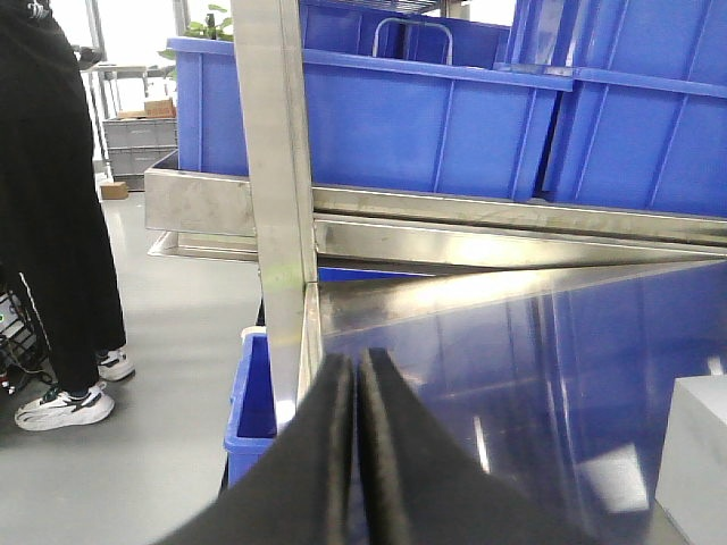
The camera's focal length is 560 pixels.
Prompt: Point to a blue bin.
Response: column 252, row 399

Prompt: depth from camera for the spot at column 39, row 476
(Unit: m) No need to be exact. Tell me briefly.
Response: Roughly 1.5m.

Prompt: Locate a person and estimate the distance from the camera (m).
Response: column 51, row 216, 1.5m

